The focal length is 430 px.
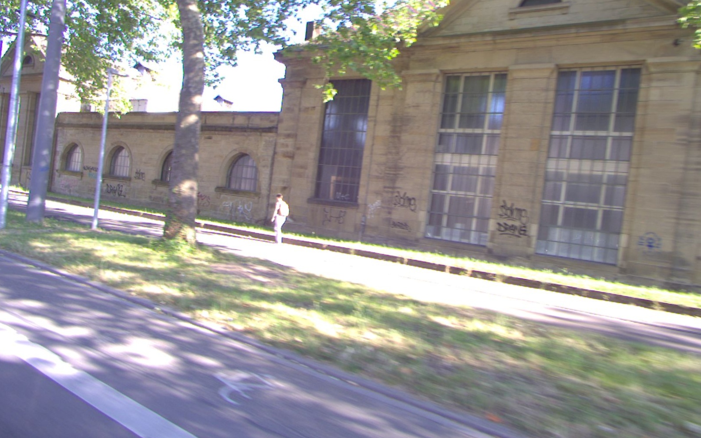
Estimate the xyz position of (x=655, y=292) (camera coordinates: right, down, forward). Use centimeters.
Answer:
(773, 179, 1056)

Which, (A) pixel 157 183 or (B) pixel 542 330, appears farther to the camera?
(A) pixel 157 183

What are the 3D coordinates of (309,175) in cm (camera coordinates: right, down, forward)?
(-185, -189, 1955)

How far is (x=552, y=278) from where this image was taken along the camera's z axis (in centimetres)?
1154

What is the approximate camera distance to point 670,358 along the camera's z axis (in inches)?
226

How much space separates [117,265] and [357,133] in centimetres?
1233

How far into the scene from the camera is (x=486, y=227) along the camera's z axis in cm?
1556

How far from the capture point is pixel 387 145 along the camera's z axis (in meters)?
17.6

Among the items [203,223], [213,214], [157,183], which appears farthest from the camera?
[157,183]

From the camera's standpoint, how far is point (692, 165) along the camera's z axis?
12.4 meters

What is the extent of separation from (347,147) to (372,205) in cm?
286

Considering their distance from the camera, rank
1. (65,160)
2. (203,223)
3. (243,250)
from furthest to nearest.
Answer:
(65,160), (203,223), (243,250)

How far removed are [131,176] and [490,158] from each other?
21103mm

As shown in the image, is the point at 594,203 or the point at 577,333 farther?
the point at 594,203

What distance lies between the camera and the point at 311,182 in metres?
19.5

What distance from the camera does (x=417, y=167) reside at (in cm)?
1663

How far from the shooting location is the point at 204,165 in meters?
23.2

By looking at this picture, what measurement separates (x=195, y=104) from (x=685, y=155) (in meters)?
13.8

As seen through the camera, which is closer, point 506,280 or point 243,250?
point 506,280

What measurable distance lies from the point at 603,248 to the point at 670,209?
2145 millimetres

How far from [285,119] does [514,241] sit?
1160cm

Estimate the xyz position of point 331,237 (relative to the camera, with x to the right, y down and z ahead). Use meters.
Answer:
(-0.82, 0.75, 18.62)

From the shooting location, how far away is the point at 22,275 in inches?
289
